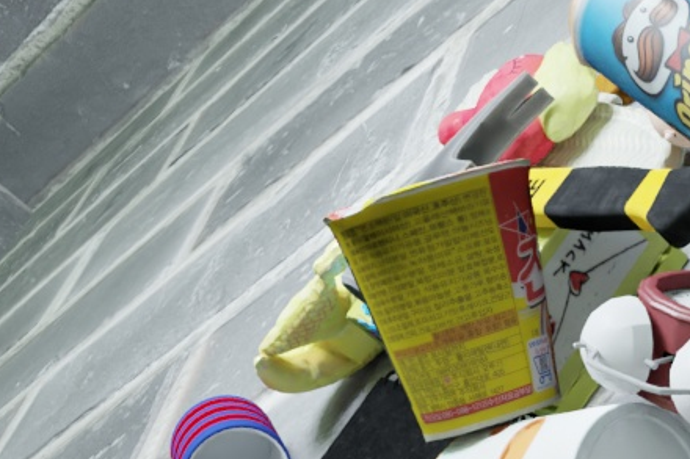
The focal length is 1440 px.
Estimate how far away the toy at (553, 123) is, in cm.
94.3
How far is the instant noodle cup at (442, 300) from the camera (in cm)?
66.8
